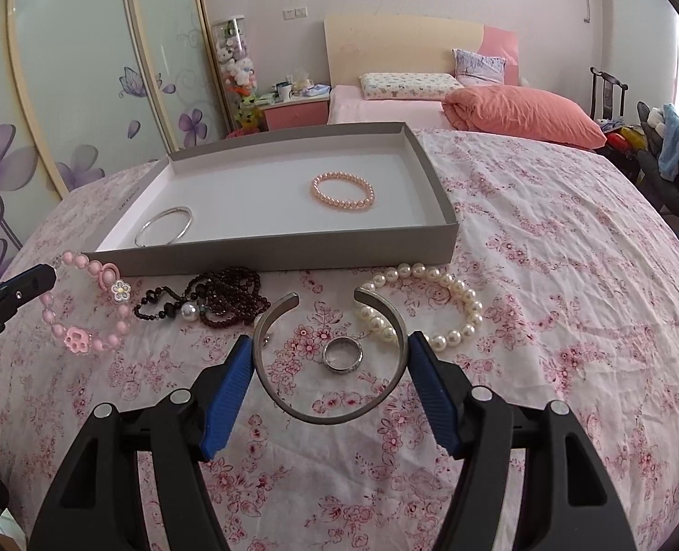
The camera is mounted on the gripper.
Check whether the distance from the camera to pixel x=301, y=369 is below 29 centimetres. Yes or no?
Yes
